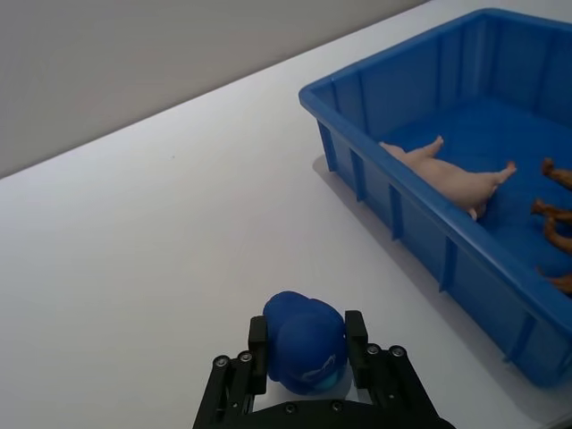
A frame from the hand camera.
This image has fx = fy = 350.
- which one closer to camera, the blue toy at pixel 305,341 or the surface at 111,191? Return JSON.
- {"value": "blue toy at pixel 305,341"}
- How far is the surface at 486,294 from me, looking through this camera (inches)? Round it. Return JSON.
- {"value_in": 6}
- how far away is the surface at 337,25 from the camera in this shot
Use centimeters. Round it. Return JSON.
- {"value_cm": 50}
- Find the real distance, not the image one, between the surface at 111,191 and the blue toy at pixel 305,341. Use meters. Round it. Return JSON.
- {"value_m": 0.29}
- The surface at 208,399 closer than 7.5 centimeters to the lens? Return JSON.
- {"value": false}
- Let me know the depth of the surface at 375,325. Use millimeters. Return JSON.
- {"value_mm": 194}
